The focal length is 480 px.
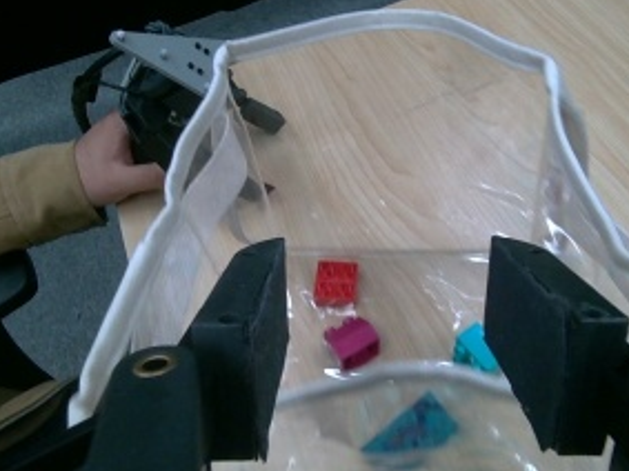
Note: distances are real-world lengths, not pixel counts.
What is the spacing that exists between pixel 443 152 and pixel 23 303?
0.396m

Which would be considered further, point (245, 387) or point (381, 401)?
point (381, 401)

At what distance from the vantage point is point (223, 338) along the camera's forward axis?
0.230 feet

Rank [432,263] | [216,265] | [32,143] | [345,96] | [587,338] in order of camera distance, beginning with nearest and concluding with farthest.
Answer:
[587,338] < [432,263] < [216,265] < [345,96] < [32,143]

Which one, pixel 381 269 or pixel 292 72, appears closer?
pixel 381 269

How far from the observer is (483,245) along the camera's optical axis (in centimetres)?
38.1

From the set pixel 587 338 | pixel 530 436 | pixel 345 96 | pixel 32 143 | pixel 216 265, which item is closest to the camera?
pixel 587 338

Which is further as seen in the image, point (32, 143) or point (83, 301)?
point (32, 143)

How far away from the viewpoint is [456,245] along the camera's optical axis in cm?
38.5

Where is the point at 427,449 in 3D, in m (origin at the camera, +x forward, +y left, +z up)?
(0.315, -0.076, -0.143)

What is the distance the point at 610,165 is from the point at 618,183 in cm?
1.9

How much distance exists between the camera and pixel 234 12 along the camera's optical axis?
158.0cm

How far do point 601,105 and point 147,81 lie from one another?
39.3 cm

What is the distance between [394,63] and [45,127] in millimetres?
1342

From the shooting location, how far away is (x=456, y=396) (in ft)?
1.078

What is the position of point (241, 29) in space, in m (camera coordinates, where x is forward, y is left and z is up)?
(1.532, 0.226, 0.643)

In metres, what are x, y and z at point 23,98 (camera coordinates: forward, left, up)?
(1.583, 0.912, 0.430)

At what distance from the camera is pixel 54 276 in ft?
4.036

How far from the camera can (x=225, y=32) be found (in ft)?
5.046

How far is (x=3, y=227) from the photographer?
42.0 cm

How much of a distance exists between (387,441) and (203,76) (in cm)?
28.2

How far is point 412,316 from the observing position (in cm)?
36.2

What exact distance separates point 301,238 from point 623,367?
34.9cm
